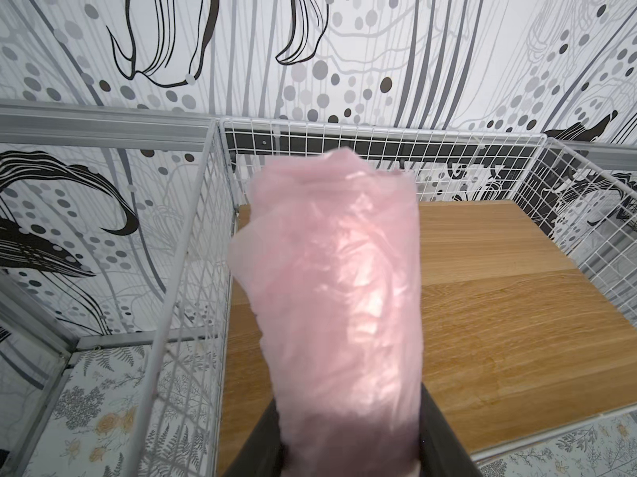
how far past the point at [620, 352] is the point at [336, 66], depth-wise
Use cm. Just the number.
13.8
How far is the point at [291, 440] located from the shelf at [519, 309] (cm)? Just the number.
19.5
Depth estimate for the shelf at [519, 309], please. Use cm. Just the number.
18.4
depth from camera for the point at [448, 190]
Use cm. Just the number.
43.8
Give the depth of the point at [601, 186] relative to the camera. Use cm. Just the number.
46.0
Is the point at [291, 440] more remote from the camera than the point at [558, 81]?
No
